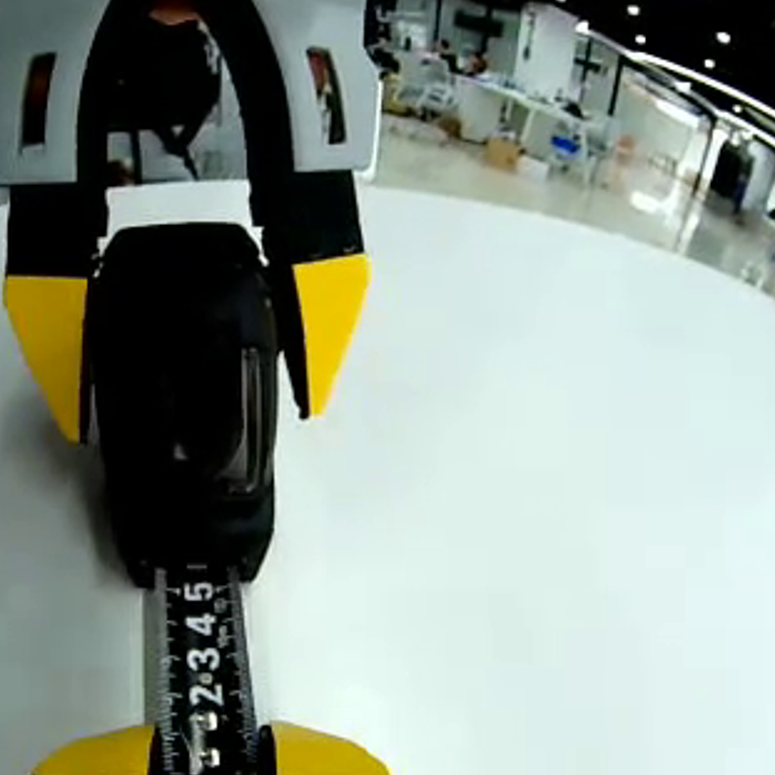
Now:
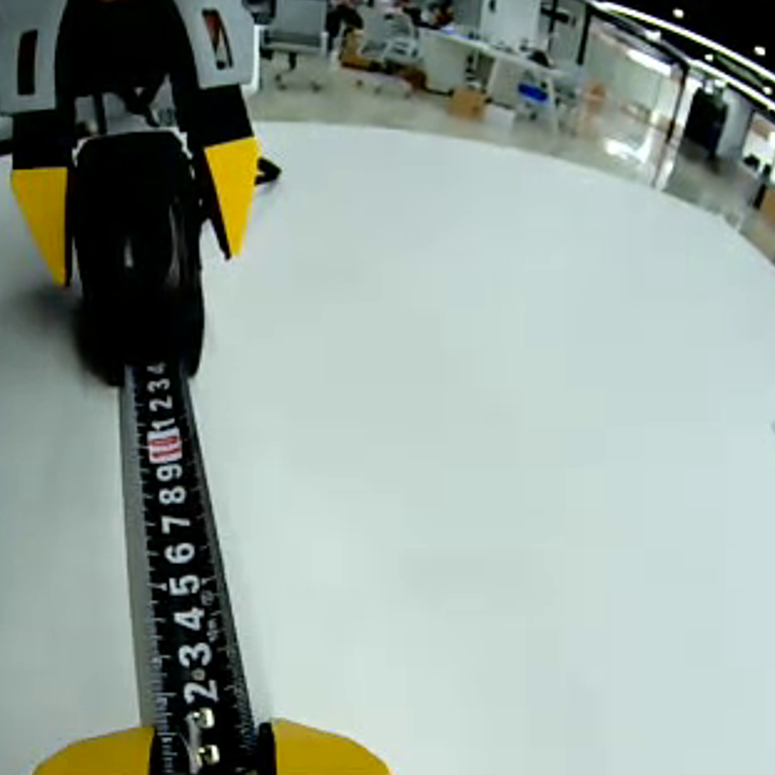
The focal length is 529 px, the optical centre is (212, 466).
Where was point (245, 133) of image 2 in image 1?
[350, 243]
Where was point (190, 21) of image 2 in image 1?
[288, 63]
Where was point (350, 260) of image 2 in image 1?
[438, 397]
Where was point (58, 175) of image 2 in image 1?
[73, 289]
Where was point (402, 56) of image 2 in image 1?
[438, 103]
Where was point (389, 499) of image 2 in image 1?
[480, 767]
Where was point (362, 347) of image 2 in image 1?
[458, 540]
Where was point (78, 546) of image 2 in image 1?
out of view
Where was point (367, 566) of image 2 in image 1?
out of view
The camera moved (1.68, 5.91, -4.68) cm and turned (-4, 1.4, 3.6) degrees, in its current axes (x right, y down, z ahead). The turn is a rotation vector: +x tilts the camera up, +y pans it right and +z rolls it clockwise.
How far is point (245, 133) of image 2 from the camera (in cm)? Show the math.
Match in image 1: (350, 243)
Lens distortion: too large to triangulate
Estimated depth ≈ 17.2 cm
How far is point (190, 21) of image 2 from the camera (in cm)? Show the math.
Match in image 1: (288, 63)
Lens distortion: too large to triangulate
Estimated depth ≈ 14.2 cm
